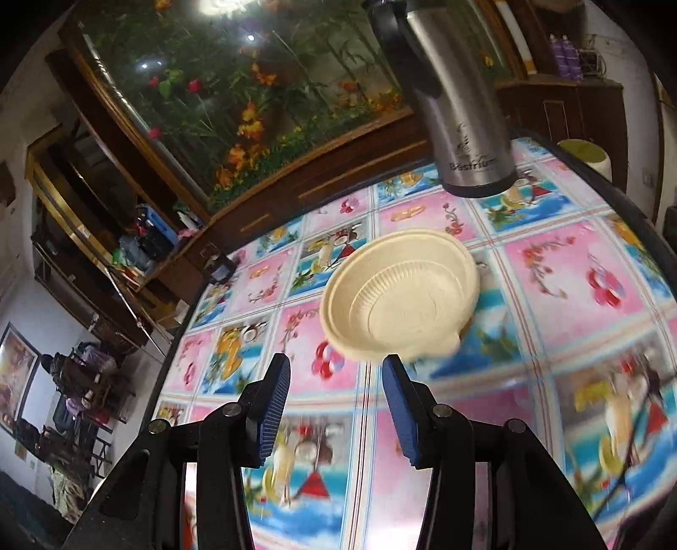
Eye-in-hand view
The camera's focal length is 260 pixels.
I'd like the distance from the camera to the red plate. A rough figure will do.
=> I can't spot any red plate.
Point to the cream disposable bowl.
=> x=400, y=298
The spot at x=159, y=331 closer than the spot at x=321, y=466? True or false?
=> false
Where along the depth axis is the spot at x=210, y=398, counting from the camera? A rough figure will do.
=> 324 millimetres or so.
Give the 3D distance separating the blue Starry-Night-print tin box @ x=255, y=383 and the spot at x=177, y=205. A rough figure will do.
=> I can't spot any blue Starry-Night-print tin box.
